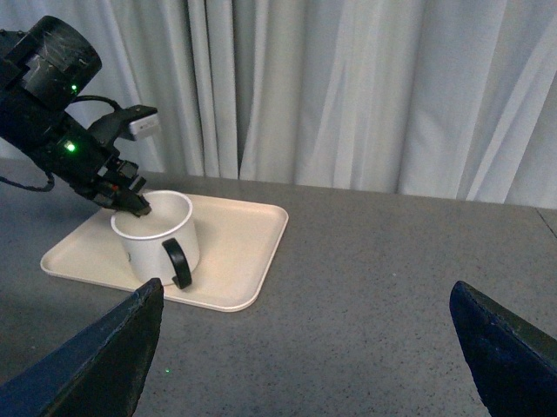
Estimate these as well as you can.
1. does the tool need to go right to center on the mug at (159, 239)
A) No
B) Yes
A
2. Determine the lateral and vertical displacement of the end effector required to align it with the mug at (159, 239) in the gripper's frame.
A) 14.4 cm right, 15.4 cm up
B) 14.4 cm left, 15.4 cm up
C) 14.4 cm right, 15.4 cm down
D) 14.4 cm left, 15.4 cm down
D
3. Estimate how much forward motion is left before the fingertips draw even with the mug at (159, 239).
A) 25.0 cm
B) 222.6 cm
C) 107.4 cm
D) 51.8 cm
A
